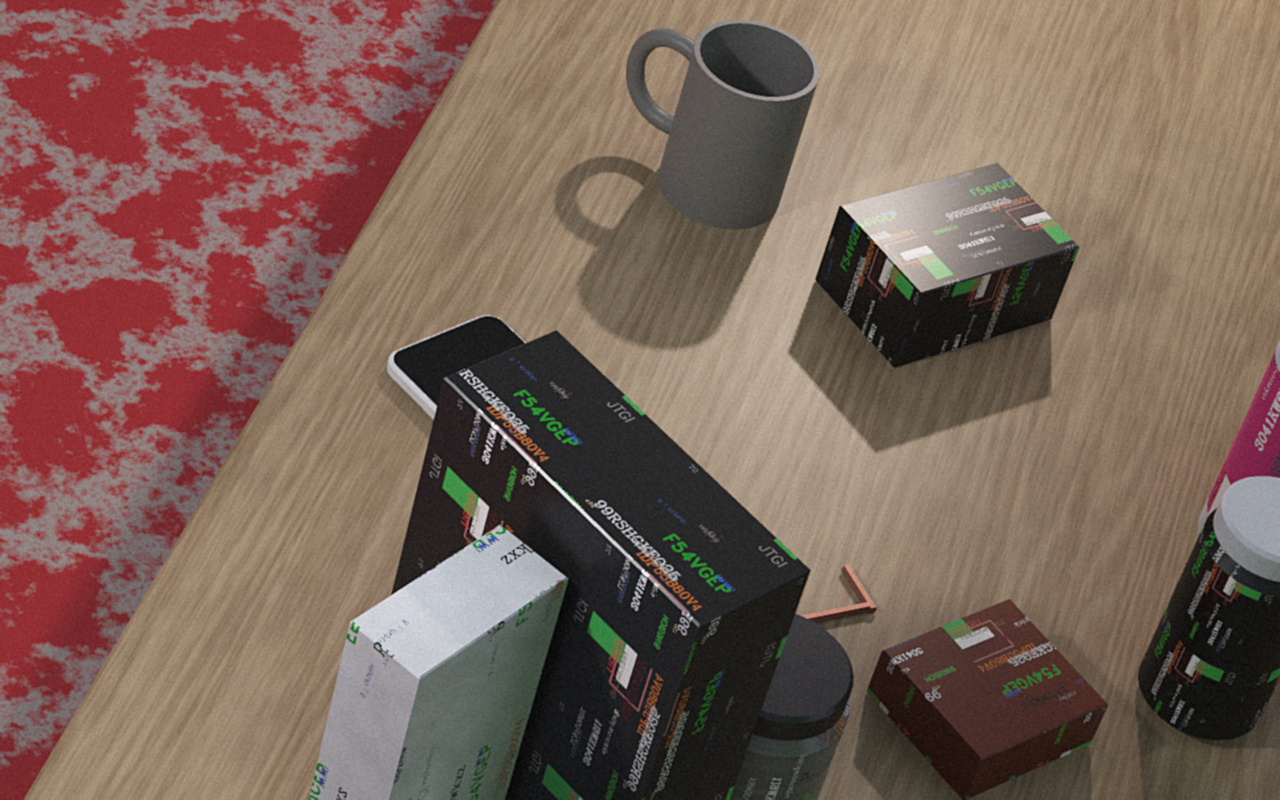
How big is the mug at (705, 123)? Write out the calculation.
Actual size ~ 10.4 cm
Edges: (678, 210), (738, 20)
Size in the image = sqrt((738 - 678)**2 + (210 - 20)**2) = 199 px
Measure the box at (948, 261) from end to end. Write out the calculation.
Actual size ~ 12.2 cm
Edges: (832, 297), (1059, 227)
Size in the image = sqrt((1059 - 832)**2 + (297 - 227)**2) = 238 px
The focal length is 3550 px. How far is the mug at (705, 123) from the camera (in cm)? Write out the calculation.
Depth = focal length * actual size / size in the image = 3550 * 10.4 / 199 = 185.5 cm
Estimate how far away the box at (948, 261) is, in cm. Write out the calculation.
Depth = focal length * actual size / size in the image = 3550 * 12.2 / 238 = 182.0 cm
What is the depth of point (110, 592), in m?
2.558
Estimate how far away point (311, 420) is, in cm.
168.5
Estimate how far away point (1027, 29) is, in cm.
205.1
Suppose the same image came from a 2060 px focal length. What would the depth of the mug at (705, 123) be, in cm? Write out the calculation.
Depth = focal length * actual size / size in the image = 2060 * 10.4 / 199 = 107.7 cm
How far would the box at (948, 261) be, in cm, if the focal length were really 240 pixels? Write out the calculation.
Depth = focal length * actual size / size in the image = 240 * 12.2 / 238 = 12.3 cm
